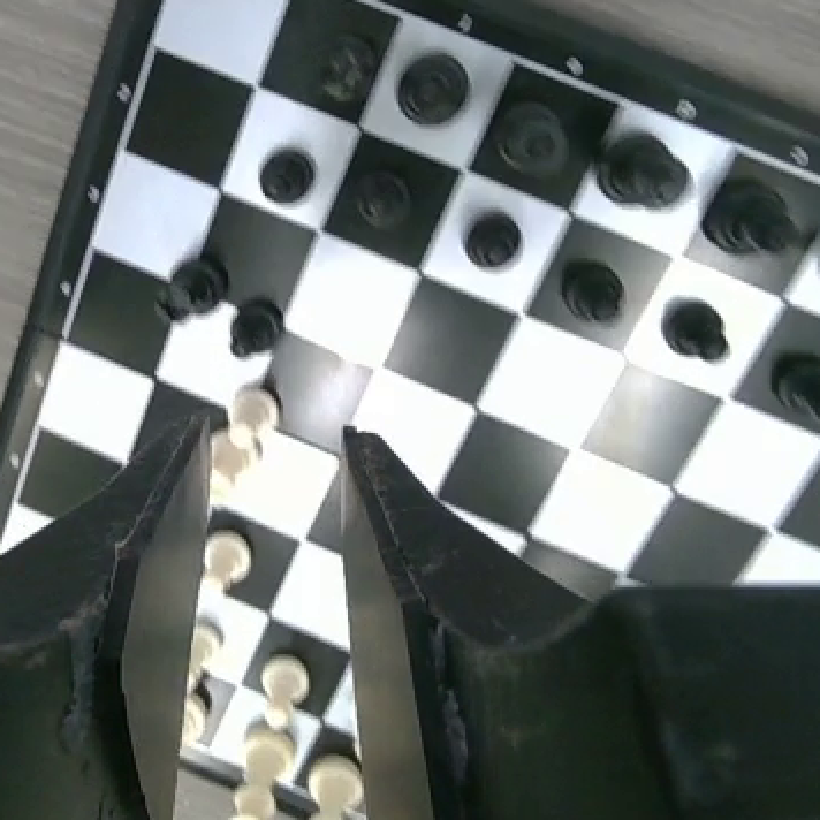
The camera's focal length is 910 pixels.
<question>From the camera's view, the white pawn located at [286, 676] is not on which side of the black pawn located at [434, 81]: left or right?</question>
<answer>right</answer>
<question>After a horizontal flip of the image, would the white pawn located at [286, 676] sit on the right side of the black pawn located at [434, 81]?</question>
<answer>yes</answer>
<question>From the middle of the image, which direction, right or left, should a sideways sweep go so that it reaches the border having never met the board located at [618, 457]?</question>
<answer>left</answer>
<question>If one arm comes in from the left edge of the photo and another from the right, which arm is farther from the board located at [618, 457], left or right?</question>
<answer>left</answer>
